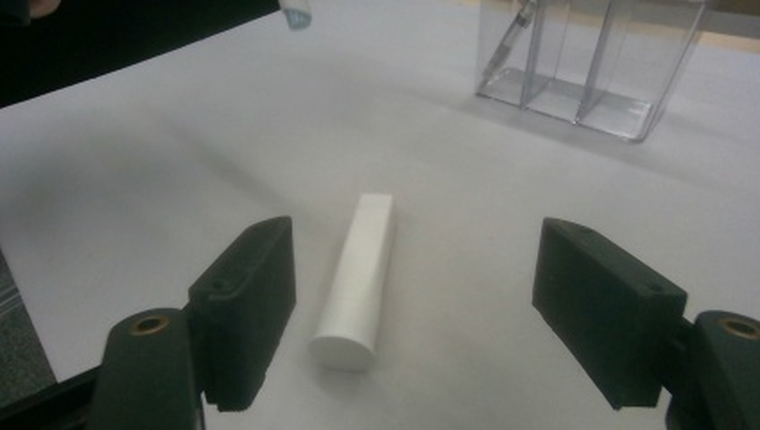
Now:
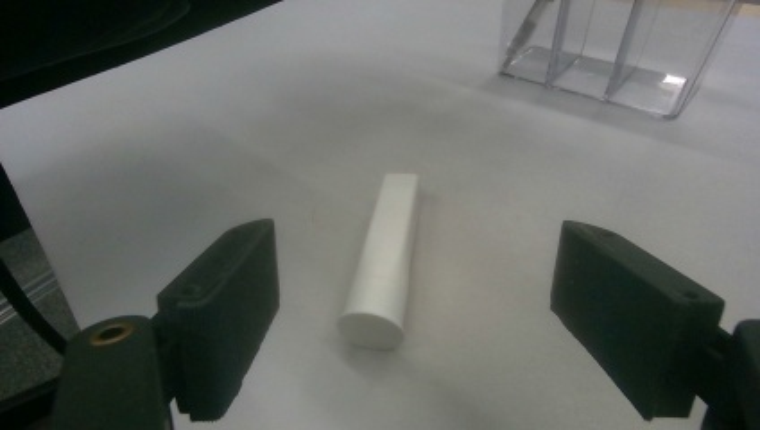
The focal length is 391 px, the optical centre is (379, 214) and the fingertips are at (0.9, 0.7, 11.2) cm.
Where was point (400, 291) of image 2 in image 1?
[372, 312]
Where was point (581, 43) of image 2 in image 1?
[554, 67]
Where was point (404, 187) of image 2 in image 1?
[379, 207]
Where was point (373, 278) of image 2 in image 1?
[345, 300]
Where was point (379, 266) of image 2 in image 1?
[352, 288]
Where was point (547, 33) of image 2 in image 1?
[521, 55]
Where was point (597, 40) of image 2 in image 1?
[569, 64]
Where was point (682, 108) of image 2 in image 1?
[647, 132]
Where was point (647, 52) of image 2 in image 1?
[616, 77]
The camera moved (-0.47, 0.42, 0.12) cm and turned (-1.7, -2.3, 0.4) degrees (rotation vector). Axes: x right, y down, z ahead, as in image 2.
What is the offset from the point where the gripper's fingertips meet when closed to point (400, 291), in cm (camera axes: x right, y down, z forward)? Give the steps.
Match in image 1: (372, 312)
Lens distortion: small
Without the rotation = (372, 312) rotated by (1.7, 2.3, -0.4) degrees = (388, 300)
Parallax in x = 388 - 400 = -12 px
Pixels from centre = 388 - 379 = 9 px
Depth = (focal length * move right - pixels from centre * move ahead) / parallax = (391 * (-0.47) - 9 * 0.12) / (-12) = (-183.77 - 1.08) / (-12) = -184.85 / (-12) = 15.4 cm
Right of the camera = (x - centre x) * depth / focal length = (400 - 379) * 15.4 / 391 = 0.8 cm
Down from the camera = (y - centre y) * depth / focal length = (291 - 214) * 15.4 / 391 = 3.0 cm
From the fingertips = (right, down, depth) - fingertips = (0.8, 3.0, 15.4) - (0.9, 0.7, 11.2) = (-0.1, 2.3, 4.2) cm
Between the fingers? no
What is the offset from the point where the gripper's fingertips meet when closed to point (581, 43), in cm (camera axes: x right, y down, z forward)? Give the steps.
Match in image 1: (554, 67)
Lens distortion: small
Without the rotation = (554, 67) rotated by (1.7, 2.3, -0.4) degrees = (574, 49)
Parallax in x = 574 - 581 = -7 px, too small to triangulate
Depth by eye: about 25.0 cm
Right of the camera: about 13.1 cm
Down from the camera: about -11.1 cm
From the fingertips = (right, down, depth) - fingertips = (13.1, -11.1, 25.0) - (0.9, 0.7, 11.2) = (12.2, -11.8, 13.8) cm
Between the fingers? no
